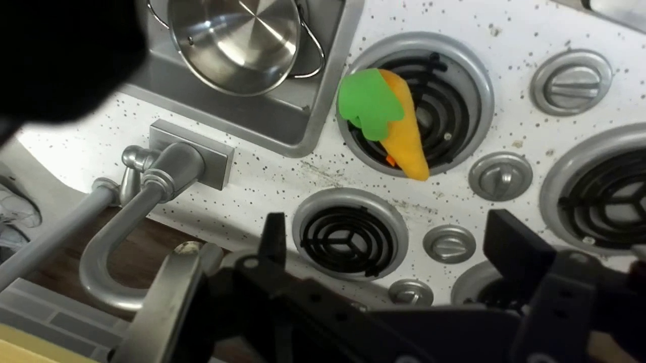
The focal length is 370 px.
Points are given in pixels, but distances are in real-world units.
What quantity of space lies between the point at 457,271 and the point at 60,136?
1.667ft

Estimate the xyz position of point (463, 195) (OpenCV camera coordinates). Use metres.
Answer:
(0.138, 0.014, 0.364)

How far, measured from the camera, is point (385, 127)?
28.0 cm

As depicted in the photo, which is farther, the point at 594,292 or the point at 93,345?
the point at 93,345

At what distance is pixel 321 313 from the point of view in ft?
0.278

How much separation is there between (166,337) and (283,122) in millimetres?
313

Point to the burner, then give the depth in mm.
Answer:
[484, 101], 299 mm

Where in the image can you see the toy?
(396, 123)

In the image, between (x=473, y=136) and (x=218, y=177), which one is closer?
(x=473, y=136)

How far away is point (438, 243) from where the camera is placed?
395 mm

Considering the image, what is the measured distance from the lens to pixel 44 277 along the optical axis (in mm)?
420

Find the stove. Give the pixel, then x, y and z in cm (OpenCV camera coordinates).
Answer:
(509, 40), at (14.2, -10.8, 28.1)

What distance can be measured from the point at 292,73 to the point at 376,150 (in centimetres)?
11.0

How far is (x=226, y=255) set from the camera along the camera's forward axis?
1.603 ft

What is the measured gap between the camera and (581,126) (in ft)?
0.989

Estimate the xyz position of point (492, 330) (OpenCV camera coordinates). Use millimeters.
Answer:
(40, 35, 87)

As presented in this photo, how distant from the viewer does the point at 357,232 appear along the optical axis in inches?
16.02

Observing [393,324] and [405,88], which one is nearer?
[393,324]

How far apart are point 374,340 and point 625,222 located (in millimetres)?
358

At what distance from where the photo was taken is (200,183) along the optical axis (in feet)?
1.468
